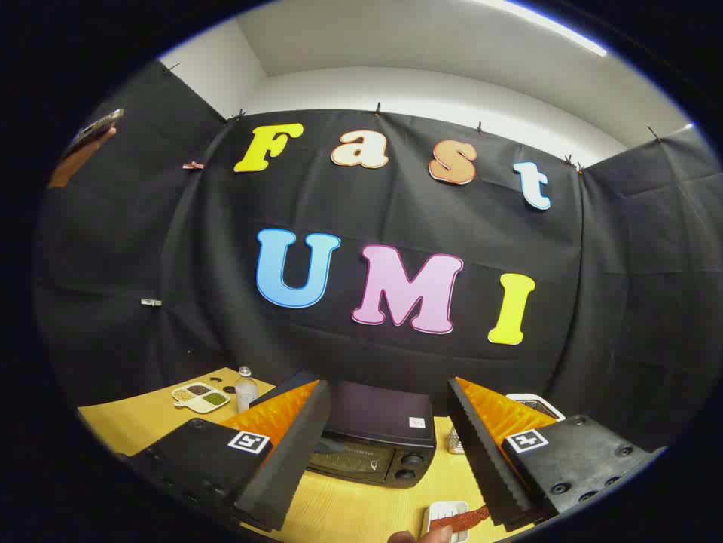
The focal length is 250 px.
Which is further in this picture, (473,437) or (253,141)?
(253,141)

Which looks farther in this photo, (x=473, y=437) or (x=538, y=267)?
(x=538, y=267)

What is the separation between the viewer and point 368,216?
0.85 m

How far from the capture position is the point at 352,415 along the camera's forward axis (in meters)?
0.35

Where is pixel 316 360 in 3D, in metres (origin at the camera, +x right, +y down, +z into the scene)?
(-0.163, 0.352, 0.805)

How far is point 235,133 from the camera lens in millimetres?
949

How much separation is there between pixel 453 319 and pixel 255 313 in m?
0.71

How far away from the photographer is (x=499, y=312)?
0.77m

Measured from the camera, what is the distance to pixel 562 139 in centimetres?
88.5

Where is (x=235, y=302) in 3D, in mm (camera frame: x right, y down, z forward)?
(-481, 126, 843)

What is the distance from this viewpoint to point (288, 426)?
8.4 centimetres

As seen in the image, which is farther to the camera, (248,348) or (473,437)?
(248,348)

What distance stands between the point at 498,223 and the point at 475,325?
1.466ft

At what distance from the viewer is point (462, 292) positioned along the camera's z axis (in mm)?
789

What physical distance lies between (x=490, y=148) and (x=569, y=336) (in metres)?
1.01

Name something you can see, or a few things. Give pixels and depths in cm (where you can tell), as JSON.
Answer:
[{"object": "yellow wooden counter", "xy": [124, 426]}, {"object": "divided white plate", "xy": [199, 397], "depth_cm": 49.8}, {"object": "small clear bottle", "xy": [245, 388]}, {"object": "small white dish", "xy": [441, 513]}]

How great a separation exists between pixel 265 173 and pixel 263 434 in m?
1.06

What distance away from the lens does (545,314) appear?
0.75 metres
